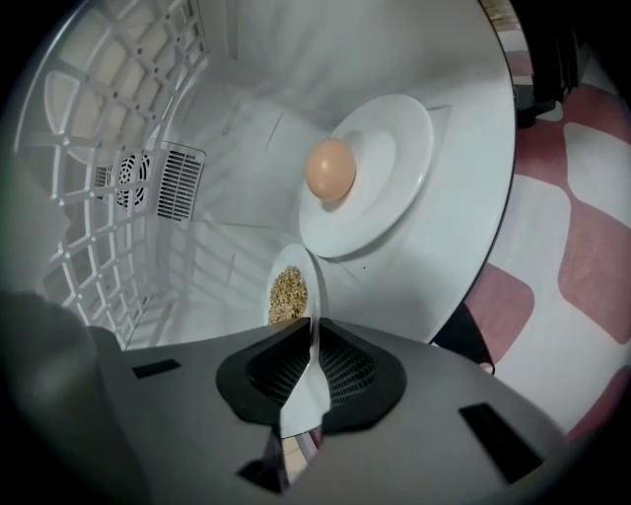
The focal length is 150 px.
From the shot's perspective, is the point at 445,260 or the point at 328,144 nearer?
the point at 445,260

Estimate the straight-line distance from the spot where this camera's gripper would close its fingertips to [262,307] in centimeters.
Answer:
19.0

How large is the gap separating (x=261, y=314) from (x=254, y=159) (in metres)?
0.253

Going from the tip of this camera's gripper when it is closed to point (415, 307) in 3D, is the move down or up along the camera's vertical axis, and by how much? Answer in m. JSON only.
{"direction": "up", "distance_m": 0.023}

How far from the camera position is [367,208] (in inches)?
3.70

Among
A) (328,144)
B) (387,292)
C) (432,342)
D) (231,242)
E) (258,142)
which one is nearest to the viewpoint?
(432,342)

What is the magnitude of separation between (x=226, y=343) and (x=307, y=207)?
145 millimetres

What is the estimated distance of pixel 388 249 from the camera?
8.4 centimetres

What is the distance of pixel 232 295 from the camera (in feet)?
0.764

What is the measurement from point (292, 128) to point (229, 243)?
0.184 meters

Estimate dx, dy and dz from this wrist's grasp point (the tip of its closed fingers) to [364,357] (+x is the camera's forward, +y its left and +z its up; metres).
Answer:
(-0.046, -0.030, 0.001)

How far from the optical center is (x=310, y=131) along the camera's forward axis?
0.176m

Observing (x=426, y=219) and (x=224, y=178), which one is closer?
(x=426, y=219)

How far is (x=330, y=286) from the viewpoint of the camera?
12.5 cm

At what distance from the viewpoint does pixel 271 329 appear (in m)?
0.086

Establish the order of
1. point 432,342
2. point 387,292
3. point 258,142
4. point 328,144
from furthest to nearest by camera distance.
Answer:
point 258,142
point 328,144
point 387,292
point 432,342

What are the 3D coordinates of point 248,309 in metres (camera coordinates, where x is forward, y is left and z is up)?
(0.248, 0.123, -0.111)

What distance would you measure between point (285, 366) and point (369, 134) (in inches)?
7.25

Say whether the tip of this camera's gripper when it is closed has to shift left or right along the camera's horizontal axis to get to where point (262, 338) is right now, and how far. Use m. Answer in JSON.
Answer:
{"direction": "left", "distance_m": 0.022}

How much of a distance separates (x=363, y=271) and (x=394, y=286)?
0.024 meters

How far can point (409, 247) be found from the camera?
0.073m

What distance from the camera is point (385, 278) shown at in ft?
0.270

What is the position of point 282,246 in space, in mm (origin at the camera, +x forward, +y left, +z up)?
(234, 54, 5)

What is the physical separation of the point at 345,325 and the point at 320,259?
0.212ft

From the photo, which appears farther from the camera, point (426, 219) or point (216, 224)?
point (216, 224)

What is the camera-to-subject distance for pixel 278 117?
0.155 meters

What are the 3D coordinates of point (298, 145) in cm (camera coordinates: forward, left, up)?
(18.0, 2.5, 14.2)
